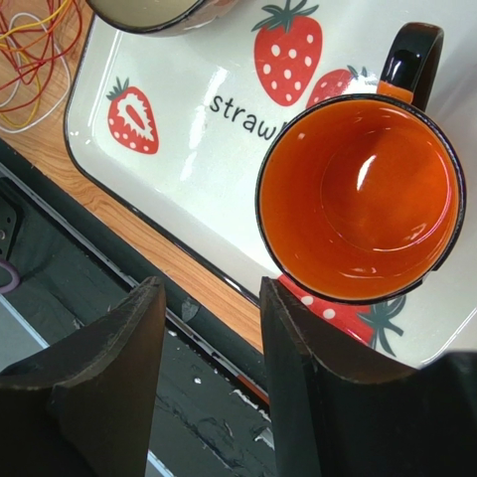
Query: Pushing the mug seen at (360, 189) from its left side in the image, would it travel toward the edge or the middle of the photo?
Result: the edge
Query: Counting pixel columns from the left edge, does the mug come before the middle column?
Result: no
